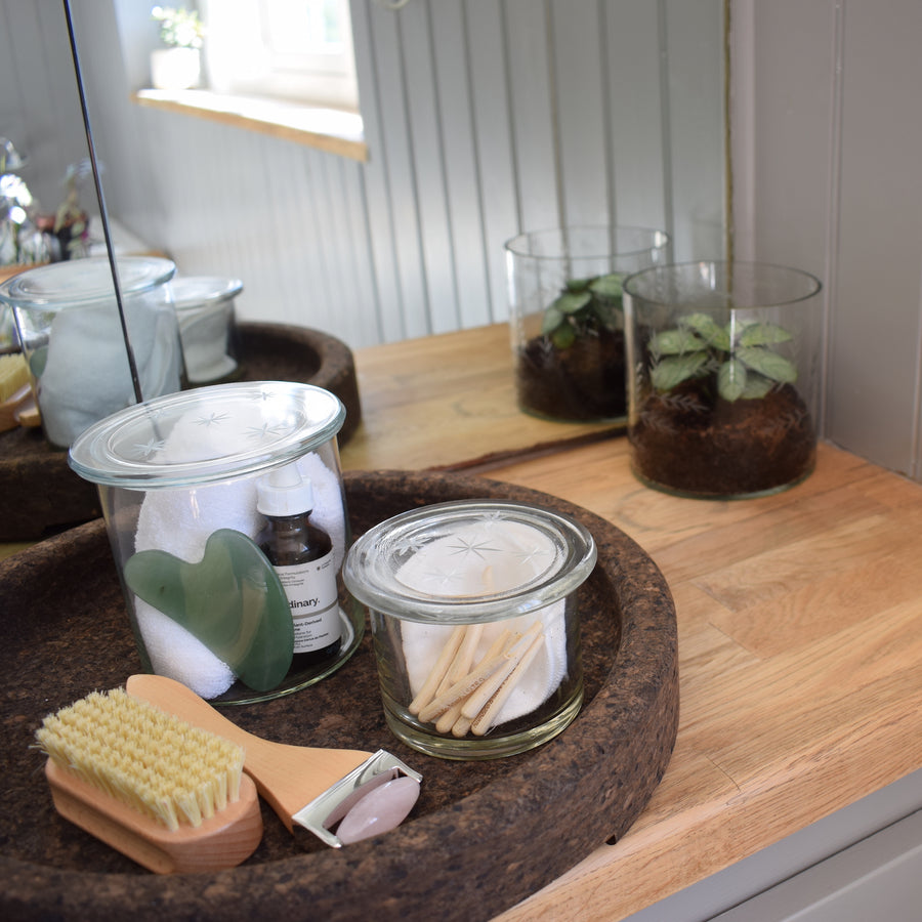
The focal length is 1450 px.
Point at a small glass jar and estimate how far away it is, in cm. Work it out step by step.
Pixel: (220, 532)
Edge pixels: (202, 387), (242, 701)
Size in pixels = √((242 - 202)² + (701 - 387)²) = 317 px
True size ≈ 13.4 cm
Distance = focal length × true size / size in pixels = 1450 × 13.4 / 317 = 61.3 cm
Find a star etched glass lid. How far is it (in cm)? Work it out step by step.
Pixel: (206, 434)
Edge pixels: (69, 461), (343, 408)
Size in pixels = √((343 - 69)² + (461 - 408)²) = 279 px
True size ≈ 12.0 cm
Distance = focal length × true size / size in pixels = 1450 × 12.0 / 279 = 62.4 cm
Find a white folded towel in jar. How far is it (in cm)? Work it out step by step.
Pixel: (192, 533)
Edge pixels: (159, 674), (239, 436)
Size in pixels = √((239 - 159)² + (674 - 436)²) = 251 px
True size ≈ 10.6 cm
Distance = focal length × true size / size in pixels = 1450 × 10.6 / 251 = 61.2 cm
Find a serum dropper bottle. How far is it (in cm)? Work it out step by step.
Pixel: (301, 563)
Edge pixels: (279, 469), (324, 662)
Size in pixels = √((324 - 279)² + (662 - 469)²) = 198 px
True size ≈ 8.5 cm
Distance = focal length × true size / size in pixels = 1450 × 8.5 / 198 = 62.2 cm
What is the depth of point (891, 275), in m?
0.803
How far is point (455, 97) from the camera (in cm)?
82.7
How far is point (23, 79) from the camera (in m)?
0.699
